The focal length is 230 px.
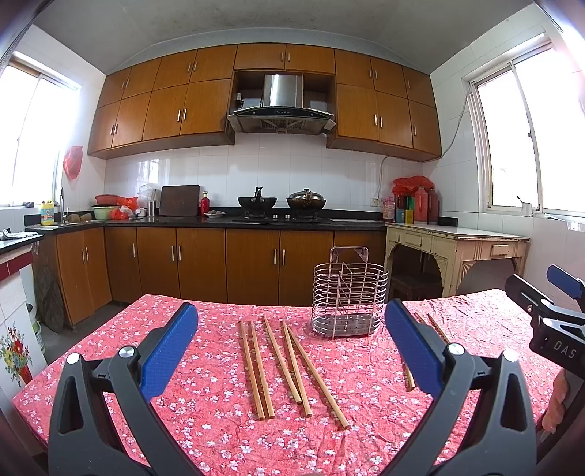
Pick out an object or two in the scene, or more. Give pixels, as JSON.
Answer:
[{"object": "bench", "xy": [205, 432]}, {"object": "wire rack", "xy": [349, 304]}]

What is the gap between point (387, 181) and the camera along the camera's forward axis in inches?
82.61

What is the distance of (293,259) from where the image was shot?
154.7cm

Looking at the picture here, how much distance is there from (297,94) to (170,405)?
2.052m

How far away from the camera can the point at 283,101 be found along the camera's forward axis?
5.356 feet

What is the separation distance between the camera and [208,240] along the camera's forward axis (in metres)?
1.483

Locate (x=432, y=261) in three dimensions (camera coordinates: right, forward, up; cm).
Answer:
(108.9, 150.5, -18.5)

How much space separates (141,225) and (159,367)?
174.0 centimetres

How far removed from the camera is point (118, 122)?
1.467 m

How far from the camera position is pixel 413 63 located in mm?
1517

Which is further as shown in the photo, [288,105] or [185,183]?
[185,183]

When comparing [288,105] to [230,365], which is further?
[288,105]

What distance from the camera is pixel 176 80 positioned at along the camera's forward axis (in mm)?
1469

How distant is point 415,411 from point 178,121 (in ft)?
6.930

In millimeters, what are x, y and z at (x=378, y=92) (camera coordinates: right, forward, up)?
(778, 1618, 1305)

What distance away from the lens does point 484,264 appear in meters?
1.255

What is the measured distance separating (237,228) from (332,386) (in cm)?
132.5

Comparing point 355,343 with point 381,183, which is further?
point 381,183
